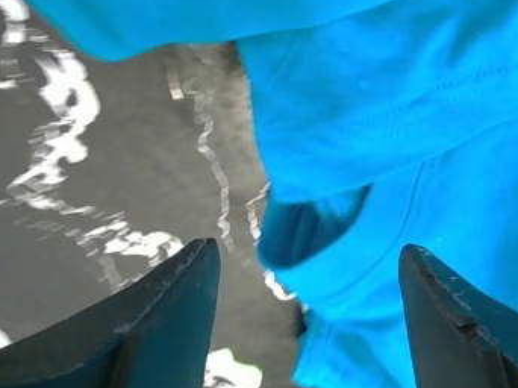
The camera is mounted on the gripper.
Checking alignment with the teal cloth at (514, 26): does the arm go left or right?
The teal cloth at (514, 26)? right.
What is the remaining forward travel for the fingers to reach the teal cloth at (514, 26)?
7.7 cm more.
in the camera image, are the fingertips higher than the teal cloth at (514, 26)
No.
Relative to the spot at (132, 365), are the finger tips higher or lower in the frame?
The finger tips are higher in the frame.
